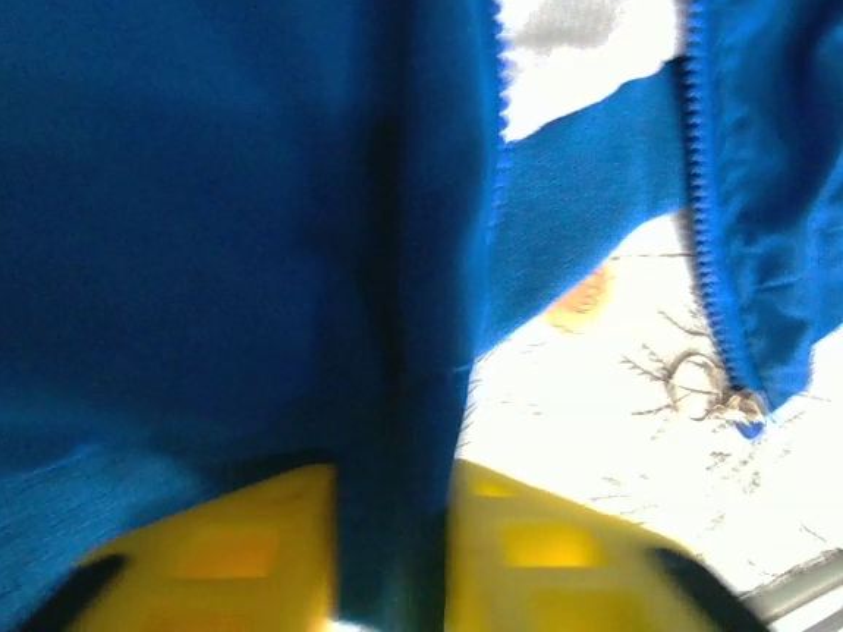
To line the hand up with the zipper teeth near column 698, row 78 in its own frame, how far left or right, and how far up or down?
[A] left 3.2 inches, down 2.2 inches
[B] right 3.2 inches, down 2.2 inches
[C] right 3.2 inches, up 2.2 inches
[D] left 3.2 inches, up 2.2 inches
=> [C]
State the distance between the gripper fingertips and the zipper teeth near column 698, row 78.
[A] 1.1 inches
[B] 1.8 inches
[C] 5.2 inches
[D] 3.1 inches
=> [C]
